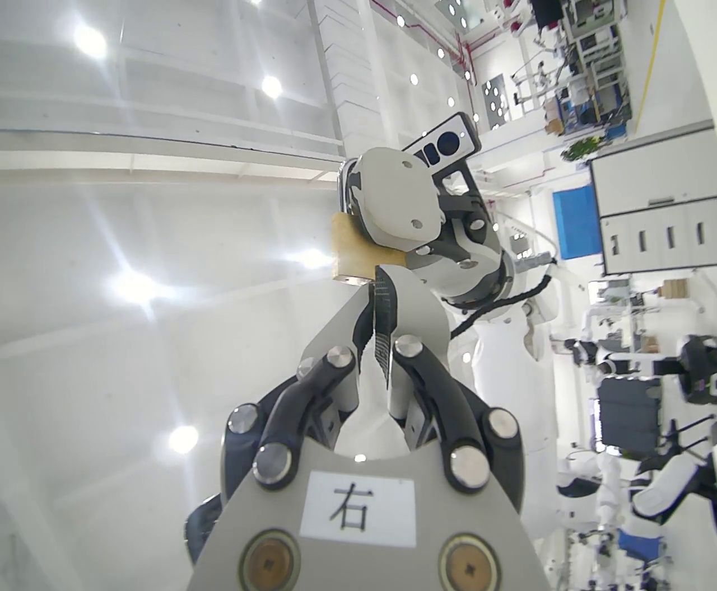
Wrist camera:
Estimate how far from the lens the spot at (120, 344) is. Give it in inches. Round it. 119 in
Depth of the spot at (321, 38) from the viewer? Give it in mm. 4875 mm
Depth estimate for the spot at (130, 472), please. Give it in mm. 2901 mm
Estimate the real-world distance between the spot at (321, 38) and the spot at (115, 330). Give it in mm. 5964 mm
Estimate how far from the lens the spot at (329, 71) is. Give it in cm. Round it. 496 cm
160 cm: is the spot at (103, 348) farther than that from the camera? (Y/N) Y
